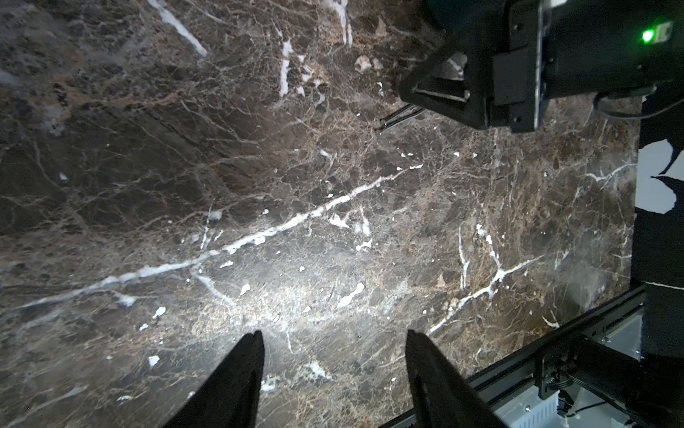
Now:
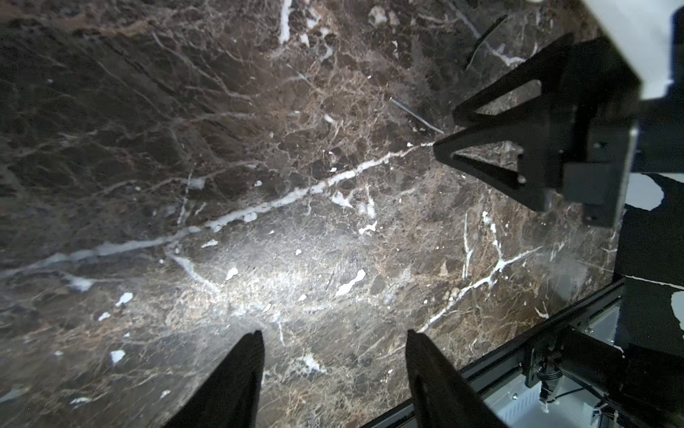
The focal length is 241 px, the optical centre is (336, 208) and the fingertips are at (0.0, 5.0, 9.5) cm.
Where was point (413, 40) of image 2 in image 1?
[396, 80]
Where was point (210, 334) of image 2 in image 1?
[228, 342]
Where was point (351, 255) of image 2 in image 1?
[350, 270]
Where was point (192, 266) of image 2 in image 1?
[212, 283]
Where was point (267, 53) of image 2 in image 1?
[270, 105]
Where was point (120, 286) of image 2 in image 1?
[156, 302]
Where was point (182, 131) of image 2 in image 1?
[204, 174]
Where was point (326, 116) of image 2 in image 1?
[322, 151]
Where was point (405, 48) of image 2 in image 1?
[389, 87]
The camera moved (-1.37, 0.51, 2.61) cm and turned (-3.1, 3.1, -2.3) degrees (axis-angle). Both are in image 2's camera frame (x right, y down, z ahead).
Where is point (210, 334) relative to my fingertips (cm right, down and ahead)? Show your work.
In image 1: (228, 342)
Lens distortion: small, but non-square pixels can throw off triangulation
Depth by eye ≈ 15.5 cm
Right of the camera ≈ -8.1 cm
Down from the camera ≈ 7.6 cm
From the fingertips = (right, down, depth) - fingertips = (-8.1, 7.6, 15.5) - (0.0, 5.0, 9.5) = (-8.1, 2.6, 6.0) cm
Between the fingers? no
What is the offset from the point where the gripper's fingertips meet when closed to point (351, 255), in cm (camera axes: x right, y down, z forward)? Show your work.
In image 1: (350, 270)
Lens distortion: small
Without the rotation = (350, 270) rotated by (3.1, -3.1, 2.3) degrees = (335, 256)
Shift in x = 335 - 351 = -16 px
Pixels from centre = 335 - 336 = -1 px
Depth = (focal length × move right - pixels from centre × move ahead) / shift = (241 × (-1.37) - (-1) × 2.61) / (-16) = (-330.17 - (-2.61)) / (-16) = -327.56 / (-16) = 20.5 cm
Right of the camera ≈ 1.3 cm
Down from the camera ≈ 3.7 cm
From the fingertips = (right, down, depth) - fingertips = (1.3, 3.7, 20.5) - (0.0, 5.0, 9.5) = (1.3, -1.3, 11.0) cm
Between the fingers? no
